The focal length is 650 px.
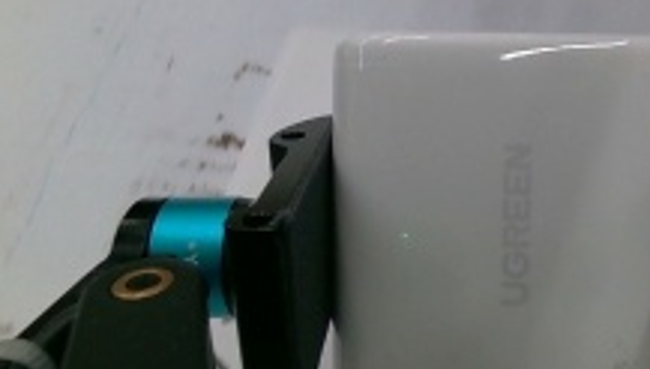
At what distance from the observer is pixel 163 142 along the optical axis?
0.260 m

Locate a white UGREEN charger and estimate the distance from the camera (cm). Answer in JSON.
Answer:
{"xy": [504, 235], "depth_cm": 7.5}

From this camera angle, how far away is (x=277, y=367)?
0.253 ft

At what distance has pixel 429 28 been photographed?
261mm

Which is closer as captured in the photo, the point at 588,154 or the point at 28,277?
the point at 588,154

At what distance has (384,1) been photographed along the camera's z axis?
27.1 centimetres

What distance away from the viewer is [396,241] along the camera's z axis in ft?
0.257

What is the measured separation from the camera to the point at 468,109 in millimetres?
75

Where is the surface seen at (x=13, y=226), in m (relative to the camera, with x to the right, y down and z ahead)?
(-0.109, 0.015, 0.256)

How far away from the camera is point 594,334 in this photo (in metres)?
0.076

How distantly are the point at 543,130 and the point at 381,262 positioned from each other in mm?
25

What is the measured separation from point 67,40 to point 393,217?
0.824 ft

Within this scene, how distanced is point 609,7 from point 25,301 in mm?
243

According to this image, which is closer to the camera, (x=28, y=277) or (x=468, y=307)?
(x=468, y=307)

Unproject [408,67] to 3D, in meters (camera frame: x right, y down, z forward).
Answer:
(0.010, -0.014, 0.077)

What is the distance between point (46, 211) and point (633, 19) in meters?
0.236

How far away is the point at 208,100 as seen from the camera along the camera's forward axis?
0.265m
